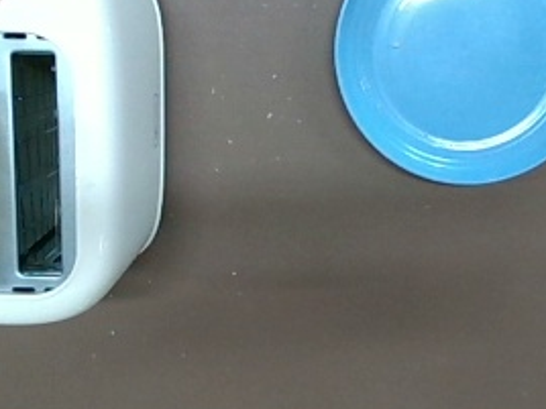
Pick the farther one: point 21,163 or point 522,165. point 522,165
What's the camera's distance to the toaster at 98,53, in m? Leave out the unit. 0.438
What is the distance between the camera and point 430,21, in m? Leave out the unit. 0.573
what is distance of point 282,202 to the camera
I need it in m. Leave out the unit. 0.615
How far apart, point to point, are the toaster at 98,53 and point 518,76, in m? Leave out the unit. 0.315
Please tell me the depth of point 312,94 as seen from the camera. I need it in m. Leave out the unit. 0.596
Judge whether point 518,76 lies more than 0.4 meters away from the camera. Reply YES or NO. YES
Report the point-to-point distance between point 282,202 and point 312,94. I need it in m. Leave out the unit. 0.087
